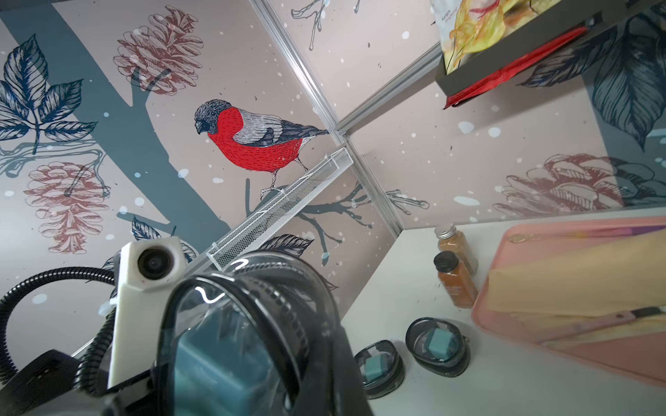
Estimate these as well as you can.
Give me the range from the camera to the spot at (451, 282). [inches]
About 17.5 in.
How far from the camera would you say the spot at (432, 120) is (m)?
About 0.614 m.
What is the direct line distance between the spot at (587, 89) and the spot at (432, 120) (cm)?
About 27.6 cm.
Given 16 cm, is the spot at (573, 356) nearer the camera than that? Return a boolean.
False
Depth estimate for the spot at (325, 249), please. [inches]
About 29.1 in.
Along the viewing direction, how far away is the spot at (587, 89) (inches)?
About 16.3 in.
